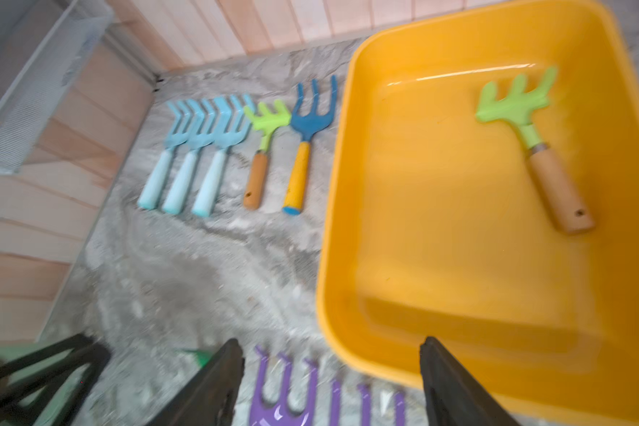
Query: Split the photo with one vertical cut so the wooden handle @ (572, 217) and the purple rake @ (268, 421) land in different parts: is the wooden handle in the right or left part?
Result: right
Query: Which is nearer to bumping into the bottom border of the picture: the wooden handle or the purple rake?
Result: the purple rake
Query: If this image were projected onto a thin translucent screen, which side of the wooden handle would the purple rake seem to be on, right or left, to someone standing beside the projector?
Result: left
